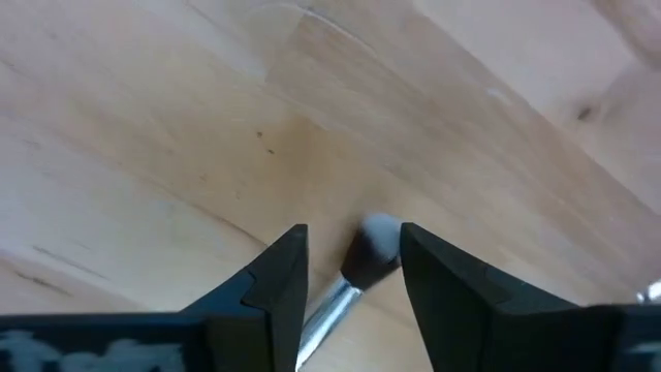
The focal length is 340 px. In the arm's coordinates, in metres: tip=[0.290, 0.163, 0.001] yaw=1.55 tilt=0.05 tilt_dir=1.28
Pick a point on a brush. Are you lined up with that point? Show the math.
Brush: at (370, 262)
Where the gripper would land: (357, 225)
Error right in the picture ≈ 0.005 m
Error up in the picture ≈ -0.014 m
Picture right, in the arm's axes = (cos(yaw), sin(yaw)) = (cos(1.55), sin(1.55)) = (0.021, 1.000)
Picture up, in the arm's axes = (-sin(yaw), cos(yaw)) = (-1.000, 0.021)
Move = error right · picture right + error up · picture up = 0.005 · (0.021, 1.000) + (-0.014) · (-1.000, 0.021) = (0.014, 0.005) m
Goal = tip + move = (0.290, 0.163) + (0.014, 0.005) = (0.304, 0.168) m
Distance to move = √(0.014² + 0.005²) = 0.015 m
Lined up (within 0.02 m)? 0.015 < 0.02, so yes
